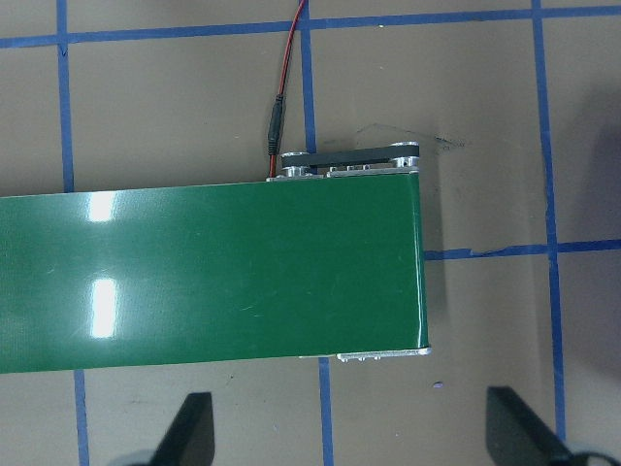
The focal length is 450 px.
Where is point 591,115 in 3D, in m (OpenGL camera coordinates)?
(0.280, 0.117, -0.455)

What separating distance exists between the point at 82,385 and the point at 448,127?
0.449 metres

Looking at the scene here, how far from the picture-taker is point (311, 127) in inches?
17.67

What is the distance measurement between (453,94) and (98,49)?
14.08 inches

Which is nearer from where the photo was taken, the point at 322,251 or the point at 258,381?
the point at 322,251

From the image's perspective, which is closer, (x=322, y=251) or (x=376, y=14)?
(x=322, y=251)

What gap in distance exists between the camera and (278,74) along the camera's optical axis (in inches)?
17.64

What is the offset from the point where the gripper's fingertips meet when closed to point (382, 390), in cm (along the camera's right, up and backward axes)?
(5.6, -10.2, -29.2)

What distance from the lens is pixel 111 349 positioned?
380 millimetres

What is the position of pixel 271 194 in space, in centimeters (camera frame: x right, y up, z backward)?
(-3.8, 3.0, -38.2)

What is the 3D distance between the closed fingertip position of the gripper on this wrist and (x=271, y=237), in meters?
0.234

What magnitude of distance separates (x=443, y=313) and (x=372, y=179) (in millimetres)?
167

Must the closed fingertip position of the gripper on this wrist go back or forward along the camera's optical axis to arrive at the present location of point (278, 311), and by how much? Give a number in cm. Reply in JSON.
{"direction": "forward", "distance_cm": 22.3}

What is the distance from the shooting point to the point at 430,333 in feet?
1.485

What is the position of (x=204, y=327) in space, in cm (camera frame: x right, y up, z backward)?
(-9.5, -8.3, -38.1)

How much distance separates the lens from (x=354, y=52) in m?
0.450

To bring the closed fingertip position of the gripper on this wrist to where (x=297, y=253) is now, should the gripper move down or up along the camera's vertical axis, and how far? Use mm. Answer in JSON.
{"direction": "up", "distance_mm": 40}

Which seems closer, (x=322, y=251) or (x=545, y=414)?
(x=322, y=251)

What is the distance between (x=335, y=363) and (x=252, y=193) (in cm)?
19.3

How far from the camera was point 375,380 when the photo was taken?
452mm

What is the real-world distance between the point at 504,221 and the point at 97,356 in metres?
0.400

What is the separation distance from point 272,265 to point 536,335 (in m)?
0.282

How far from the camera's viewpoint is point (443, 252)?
1.485 feet

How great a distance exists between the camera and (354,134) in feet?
1.476

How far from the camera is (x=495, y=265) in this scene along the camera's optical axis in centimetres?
45.4
